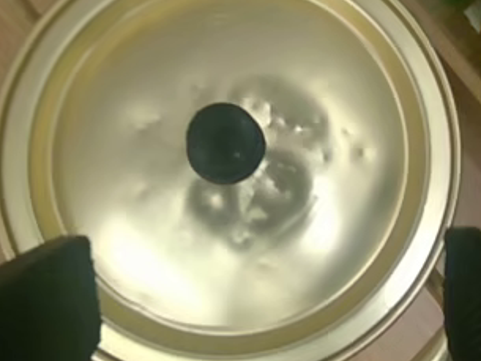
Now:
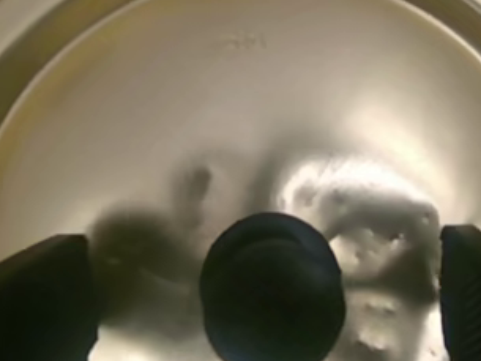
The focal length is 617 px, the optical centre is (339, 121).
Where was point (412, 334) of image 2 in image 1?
[306, 187]
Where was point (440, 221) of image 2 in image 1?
[327, 125]
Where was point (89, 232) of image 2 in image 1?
[128, 114]
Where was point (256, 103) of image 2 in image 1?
[228, 52]
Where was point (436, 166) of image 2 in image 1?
[327, 95]
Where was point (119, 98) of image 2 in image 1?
[152, 45]
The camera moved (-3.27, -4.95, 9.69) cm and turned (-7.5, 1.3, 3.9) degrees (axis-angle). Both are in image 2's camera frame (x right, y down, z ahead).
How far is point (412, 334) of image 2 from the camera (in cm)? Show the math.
In image 1: (306, 187)
Lens distortion: small
Corrected for the turn = (306, 187) rotated by (7.5, -1.3, -3.9) degrees = (294, 109)
Parallax in y = 109 - 334 = -225 px
Pixels from centre = 109 - 121 = -12 px
Depth = (focal length * move down - pixels from centre * move ahead) / parallax = (617 * (-4.95) - (-12) * 9.69) / (-225) = (-3054.15 - (-116.28)) / (-225) = -2937.87 / (-225) = 13.1 cm
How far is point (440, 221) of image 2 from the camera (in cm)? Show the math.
In image 1: (327, 125)
Lens distortion: small
Corrected for the turn = (327, 125) rotated by (7.5, -1.3, -3.9) degrees = (310, 45)
Parallax in y = 45 - 221 = -176 px
Pixels from centre = 45 - 121 = -76 px
Depth = (focal length * move down - pixels from centre * move ahead) / parallax = (617 * (-4.95) - (-76) * 9.69) / (-176) = (-3054.15 - (-736.44)) / (-176) = -2317.71 / (-176) = 13.2 cm
